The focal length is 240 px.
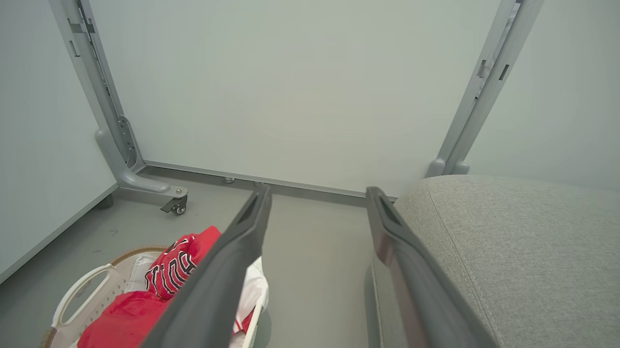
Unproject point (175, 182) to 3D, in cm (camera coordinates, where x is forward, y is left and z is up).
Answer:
(86.5, 49.1, -3.4)

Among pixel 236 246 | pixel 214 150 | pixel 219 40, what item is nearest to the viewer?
pixel 236 246

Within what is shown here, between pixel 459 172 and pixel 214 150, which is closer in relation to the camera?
pixel 459 172

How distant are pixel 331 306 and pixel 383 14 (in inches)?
26.19

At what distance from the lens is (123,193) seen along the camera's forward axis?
2.605ft

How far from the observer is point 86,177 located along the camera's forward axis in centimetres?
60.6

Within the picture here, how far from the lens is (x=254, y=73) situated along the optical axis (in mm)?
614

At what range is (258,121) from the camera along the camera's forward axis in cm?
68.7

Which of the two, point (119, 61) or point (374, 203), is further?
point (119, 61)

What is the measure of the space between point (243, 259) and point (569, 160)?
35.96 inches

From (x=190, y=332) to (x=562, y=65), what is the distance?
2.645ft

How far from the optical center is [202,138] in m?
0.743

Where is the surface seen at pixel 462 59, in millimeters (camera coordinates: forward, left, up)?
(536, -355, 265)

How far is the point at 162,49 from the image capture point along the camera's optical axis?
60.8 cm

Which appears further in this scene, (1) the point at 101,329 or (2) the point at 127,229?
(2) the point at 127,229

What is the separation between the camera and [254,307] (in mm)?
391

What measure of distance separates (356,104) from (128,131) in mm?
721

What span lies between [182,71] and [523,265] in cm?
78.9

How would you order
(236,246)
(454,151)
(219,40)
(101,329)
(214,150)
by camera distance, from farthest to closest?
(214,150) > (454,151) > (219,40) > (101,329) > (236,246)

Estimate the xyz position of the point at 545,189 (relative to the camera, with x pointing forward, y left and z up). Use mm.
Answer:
(366, -380, -26)

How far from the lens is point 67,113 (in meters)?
0.530

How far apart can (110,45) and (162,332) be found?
846 mm

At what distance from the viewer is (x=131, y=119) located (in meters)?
0.737
